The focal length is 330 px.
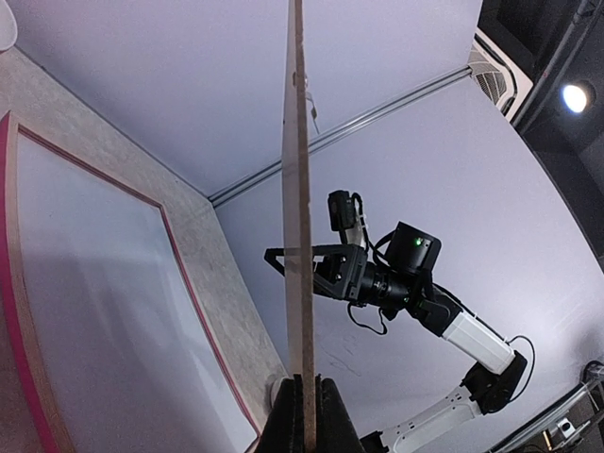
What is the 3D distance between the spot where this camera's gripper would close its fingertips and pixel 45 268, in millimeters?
265

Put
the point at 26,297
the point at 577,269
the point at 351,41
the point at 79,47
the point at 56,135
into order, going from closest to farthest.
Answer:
the point at 26,297 < the point at 56,135 < the point at 79,47 < the point at 351,41 < the point at 577,269

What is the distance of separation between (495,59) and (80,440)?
9.360ft

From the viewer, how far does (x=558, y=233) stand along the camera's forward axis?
786 mm

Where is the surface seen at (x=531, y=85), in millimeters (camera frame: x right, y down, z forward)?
(1693, -1048, 1907)

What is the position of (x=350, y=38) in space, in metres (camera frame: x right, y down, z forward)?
(0.105, -0.415, 0.649)

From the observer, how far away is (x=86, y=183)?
0.353 metres

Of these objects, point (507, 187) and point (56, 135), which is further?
point (507, 187)

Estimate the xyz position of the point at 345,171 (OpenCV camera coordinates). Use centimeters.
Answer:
(12.4, -16.2, 95.3)

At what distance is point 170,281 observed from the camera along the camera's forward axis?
457mm

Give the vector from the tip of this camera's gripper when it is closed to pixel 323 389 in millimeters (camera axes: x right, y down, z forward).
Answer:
(4, -7, -12)

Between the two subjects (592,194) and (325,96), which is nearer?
(325,96)

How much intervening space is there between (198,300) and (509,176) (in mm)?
898

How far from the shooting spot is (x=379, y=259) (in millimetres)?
472

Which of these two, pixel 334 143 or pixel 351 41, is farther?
pixel 334 143

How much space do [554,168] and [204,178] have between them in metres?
3.260

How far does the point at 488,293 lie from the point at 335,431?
898 mm

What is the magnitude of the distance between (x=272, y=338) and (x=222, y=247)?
0.881 feet

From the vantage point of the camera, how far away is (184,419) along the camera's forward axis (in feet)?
1.001

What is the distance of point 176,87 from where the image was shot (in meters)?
0.562

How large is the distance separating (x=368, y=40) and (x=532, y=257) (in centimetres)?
72.9

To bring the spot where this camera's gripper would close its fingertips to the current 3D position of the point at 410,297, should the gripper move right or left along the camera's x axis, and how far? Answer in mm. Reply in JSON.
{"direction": "right", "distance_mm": 155}

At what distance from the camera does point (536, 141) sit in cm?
265.3

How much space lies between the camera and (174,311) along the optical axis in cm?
42.2

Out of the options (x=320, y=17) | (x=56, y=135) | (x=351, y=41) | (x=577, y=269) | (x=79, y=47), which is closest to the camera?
(x=56, y=135)

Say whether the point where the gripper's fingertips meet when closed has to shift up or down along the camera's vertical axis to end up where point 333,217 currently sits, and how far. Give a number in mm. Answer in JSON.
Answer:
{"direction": "up", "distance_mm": 64}

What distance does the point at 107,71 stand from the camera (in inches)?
17.54
